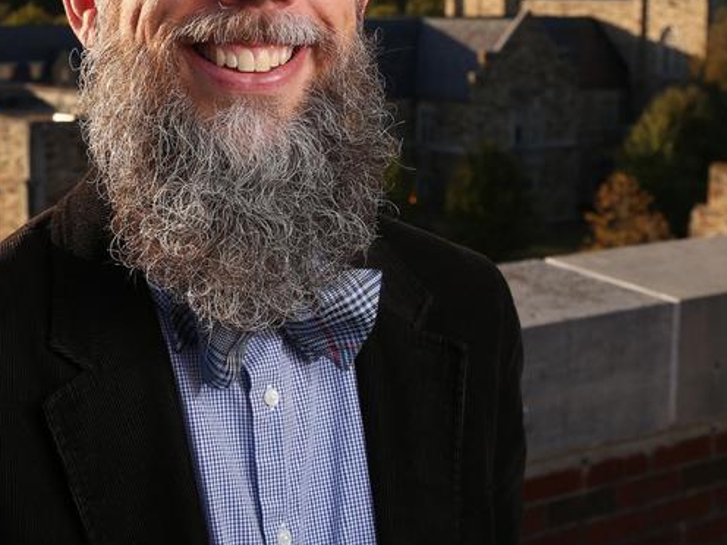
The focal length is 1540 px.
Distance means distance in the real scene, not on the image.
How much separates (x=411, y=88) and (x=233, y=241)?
53.9 metres

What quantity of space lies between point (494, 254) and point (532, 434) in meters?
37.6

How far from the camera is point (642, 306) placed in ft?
11.8

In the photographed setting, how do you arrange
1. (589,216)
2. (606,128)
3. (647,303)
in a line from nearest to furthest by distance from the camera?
(647,303) → (589,216) → (606,128)

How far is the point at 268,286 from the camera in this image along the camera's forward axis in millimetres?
1890

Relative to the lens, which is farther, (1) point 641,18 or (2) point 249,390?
(1) point 641,18

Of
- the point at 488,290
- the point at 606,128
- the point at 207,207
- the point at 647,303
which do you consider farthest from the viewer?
the point at 606,128

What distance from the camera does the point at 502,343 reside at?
220 centimetres

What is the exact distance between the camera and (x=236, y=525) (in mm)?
1836

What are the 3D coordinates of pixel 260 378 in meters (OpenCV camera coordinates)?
(-0.13, 0.13, 1.89)

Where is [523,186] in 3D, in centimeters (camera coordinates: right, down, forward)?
(460, -247, 4461)

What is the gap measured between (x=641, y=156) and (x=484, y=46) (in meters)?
6.72

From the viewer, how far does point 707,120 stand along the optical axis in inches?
2107

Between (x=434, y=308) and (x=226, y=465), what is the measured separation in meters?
0.43

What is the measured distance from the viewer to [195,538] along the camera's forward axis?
5.86ft

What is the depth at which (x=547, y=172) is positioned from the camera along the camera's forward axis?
54.9m

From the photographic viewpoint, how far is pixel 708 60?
61.8m

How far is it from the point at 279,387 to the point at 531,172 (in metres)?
52.5

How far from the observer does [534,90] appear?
5375 cm

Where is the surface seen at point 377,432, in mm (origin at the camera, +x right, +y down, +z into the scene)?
(17, 206, 1979)

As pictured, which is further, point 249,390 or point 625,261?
point 625,261

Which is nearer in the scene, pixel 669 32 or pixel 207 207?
pixel 207 207

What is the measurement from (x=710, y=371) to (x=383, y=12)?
215 ft
